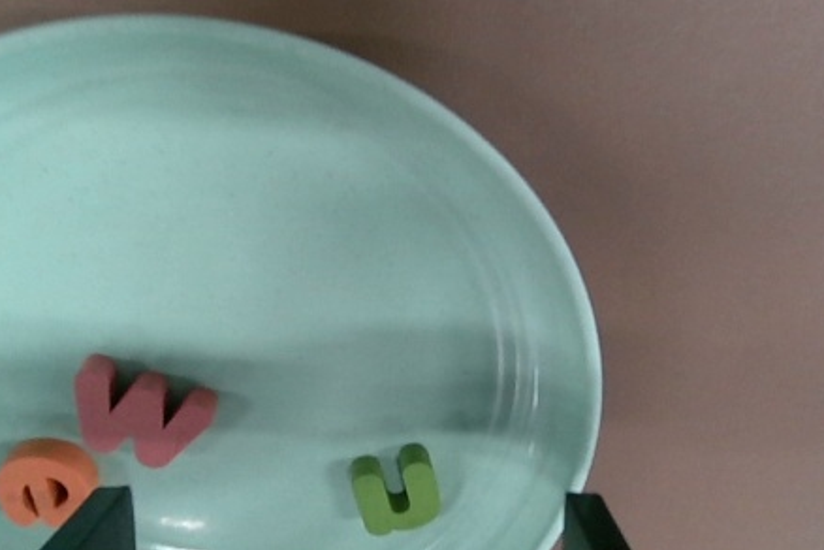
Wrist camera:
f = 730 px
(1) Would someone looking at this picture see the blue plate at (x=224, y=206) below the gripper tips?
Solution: No.
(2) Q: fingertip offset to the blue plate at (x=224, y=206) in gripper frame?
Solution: In the tool frame, the blue plate is offset from the fingertips by 1.3 in to the left, 2.6 in up and 0.8 in forward.
